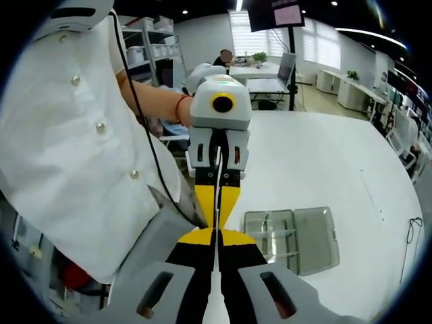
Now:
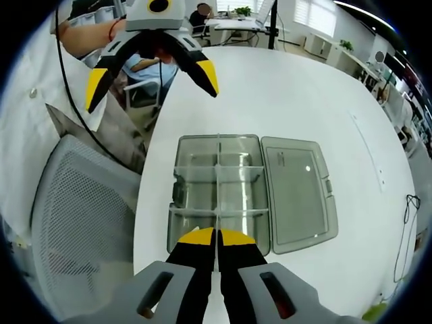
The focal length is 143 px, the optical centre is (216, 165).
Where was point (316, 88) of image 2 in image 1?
[331, 150]
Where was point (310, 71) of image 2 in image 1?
[325, 131]
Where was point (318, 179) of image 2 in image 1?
[327, 231]
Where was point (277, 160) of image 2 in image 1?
[302, 223]
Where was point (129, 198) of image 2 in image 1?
hidden
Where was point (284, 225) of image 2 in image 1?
[306, 261]
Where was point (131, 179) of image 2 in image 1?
hidden
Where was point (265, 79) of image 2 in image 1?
[292, 151]
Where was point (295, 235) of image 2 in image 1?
[312, 265]
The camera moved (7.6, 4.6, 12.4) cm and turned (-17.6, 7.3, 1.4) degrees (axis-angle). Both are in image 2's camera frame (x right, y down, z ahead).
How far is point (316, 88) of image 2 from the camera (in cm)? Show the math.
In image 1: (331, 150)
Lens distortion: too large to triangulate
Depth ~ 34.3 cm
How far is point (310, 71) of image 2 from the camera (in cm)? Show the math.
In image 1: (325, 131)
Lens distortion: too large to triangulate
Depth ~ 40.4 cm
